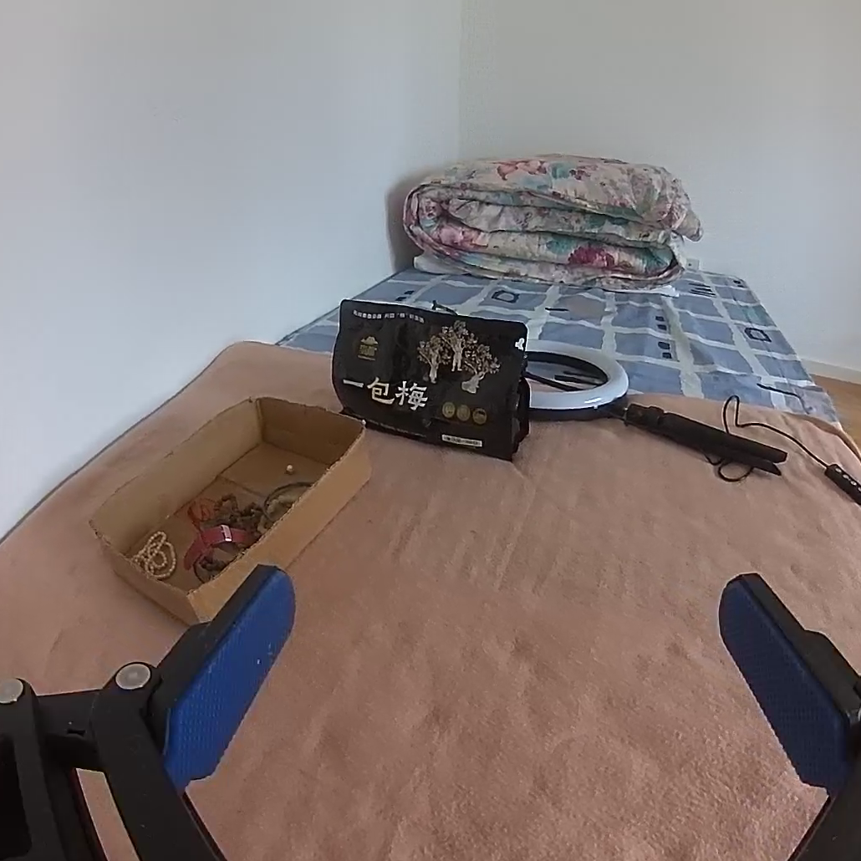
Q: Would you mind estimating how wide the black pouch is?
A: About 15.0 cm.
Q: Out of the shallow cardboard box and the black pouch, which is closer in?
A: The shallow cardboard box.
